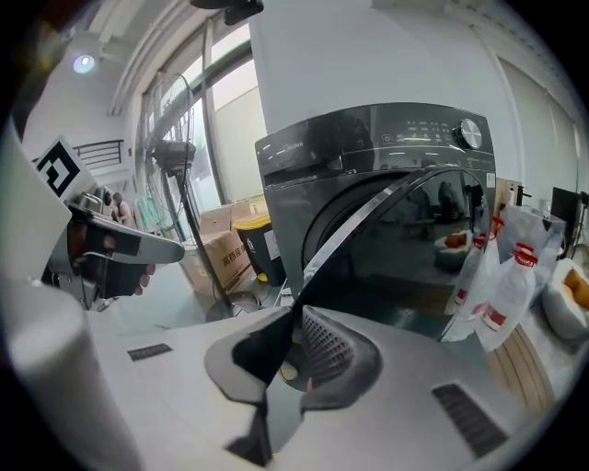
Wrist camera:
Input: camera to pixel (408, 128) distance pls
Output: Approximately 183 millimeters.
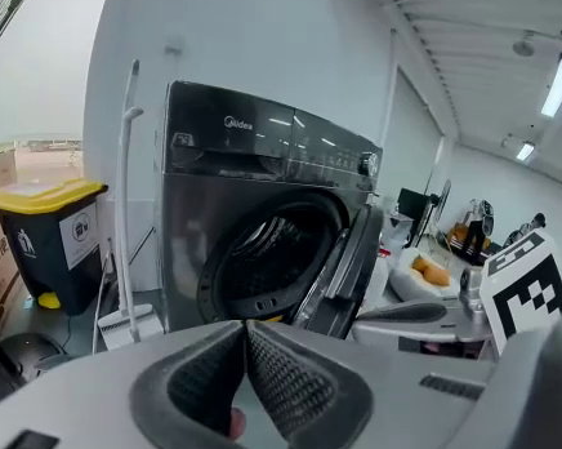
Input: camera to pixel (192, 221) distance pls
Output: Approximately 304 millimeters.
